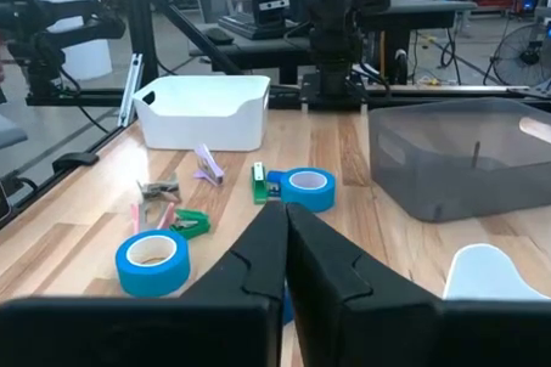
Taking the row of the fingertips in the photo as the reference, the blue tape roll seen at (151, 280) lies below it.
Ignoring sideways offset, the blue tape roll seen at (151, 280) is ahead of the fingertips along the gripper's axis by 16.4 cm.
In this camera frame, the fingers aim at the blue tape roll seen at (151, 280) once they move down.
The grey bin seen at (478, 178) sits 34.5 cm from the gripper's fingertips.
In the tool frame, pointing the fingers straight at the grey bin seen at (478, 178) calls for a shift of 21.3 cm to the right and 10.3 cm down.
